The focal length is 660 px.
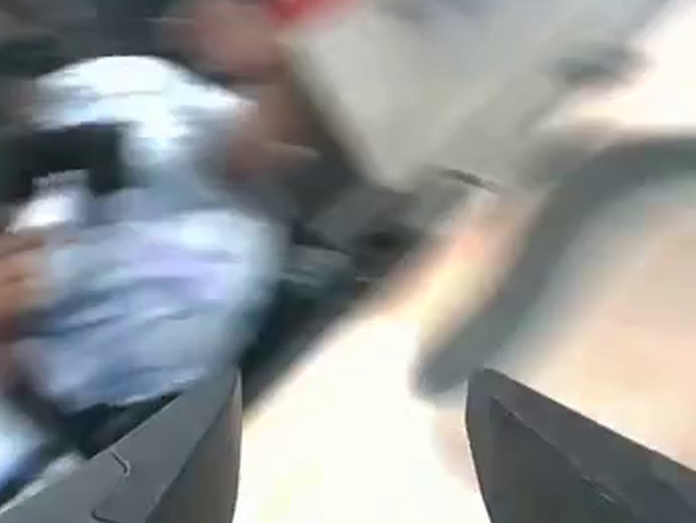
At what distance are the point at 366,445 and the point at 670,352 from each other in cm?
14.4

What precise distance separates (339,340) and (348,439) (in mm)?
81

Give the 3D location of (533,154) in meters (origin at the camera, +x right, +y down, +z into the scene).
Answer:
(0.123, -0.071, 0.452)

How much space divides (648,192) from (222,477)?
13.27 inches

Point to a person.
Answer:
(111, 255)

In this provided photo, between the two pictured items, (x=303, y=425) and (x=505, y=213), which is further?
(x=505, y=213)

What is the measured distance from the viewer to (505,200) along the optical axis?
1.406 feet

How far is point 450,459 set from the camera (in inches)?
11.70

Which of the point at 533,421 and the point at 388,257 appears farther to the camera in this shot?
the point at 388,257

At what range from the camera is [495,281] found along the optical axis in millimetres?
376

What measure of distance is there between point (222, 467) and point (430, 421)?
24.6 cm

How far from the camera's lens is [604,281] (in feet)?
1.094

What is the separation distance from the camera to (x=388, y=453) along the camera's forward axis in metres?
0.318

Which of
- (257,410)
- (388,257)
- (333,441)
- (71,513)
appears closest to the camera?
(71,513)

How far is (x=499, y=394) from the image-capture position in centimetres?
9.5

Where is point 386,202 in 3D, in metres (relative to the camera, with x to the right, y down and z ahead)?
(0.024, -0.038, 0.439)

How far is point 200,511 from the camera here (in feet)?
0.247

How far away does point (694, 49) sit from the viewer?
1.470 feet
